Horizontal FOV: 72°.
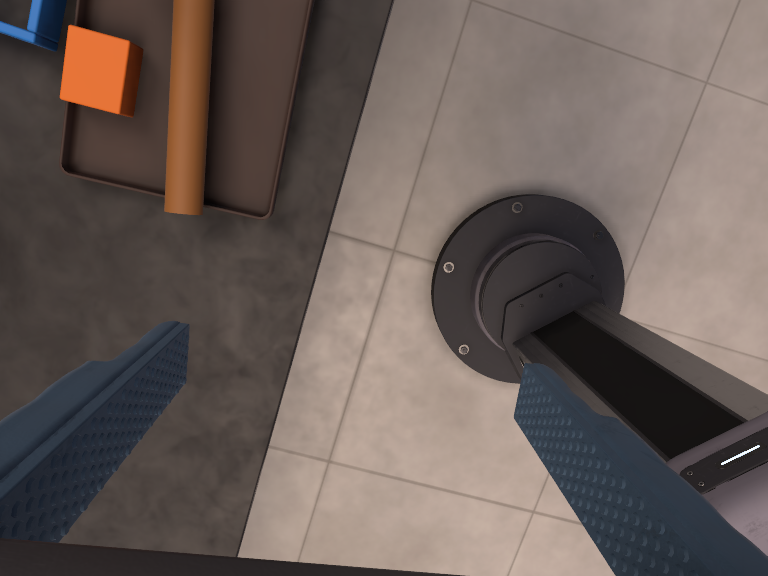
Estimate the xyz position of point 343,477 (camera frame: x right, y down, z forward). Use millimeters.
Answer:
(-111, 518, 1442)

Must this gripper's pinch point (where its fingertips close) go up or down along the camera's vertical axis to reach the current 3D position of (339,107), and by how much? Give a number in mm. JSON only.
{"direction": "up", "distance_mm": 198}

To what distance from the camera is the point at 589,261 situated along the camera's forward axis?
119.9cm

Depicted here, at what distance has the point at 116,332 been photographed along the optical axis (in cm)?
52.0

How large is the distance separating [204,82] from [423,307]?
0.968 meters

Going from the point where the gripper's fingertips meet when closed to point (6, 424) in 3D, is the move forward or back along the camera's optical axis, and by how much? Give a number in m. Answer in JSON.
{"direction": "back", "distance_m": 0.092}

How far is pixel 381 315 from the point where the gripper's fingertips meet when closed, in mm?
1143

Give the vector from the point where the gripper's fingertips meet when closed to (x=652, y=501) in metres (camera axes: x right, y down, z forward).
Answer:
(0.072, 0.016, -0.085)

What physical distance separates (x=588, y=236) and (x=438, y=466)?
72.6 cm

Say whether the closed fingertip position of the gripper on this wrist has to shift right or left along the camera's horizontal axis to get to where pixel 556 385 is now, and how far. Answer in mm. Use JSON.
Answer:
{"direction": "right", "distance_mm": 71}

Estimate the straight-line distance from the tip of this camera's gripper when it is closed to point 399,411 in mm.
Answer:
1239

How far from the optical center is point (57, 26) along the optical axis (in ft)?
1.482

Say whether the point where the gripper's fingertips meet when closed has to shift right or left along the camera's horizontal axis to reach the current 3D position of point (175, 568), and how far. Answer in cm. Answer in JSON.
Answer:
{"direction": "left", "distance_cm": 1.7}

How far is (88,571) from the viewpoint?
65 mm

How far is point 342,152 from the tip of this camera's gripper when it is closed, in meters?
0.330

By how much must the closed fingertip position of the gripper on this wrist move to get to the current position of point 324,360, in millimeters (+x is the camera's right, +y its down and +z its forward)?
(-144, 155, 1161)

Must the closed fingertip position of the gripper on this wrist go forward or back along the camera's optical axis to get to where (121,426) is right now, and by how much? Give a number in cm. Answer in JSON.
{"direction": "back", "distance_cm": 6.4}

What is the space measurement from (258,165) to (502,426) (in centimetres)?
114.8

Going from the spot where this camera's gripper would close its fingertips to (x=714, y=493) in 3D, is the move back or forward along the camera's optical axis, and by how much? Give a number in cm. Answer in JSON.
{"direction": "forward", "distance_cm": 15.3}

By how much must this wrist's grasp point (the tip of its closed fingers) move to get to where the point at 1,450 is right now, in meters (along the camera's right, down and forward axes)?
(-0.065, -0.001, -0.101)
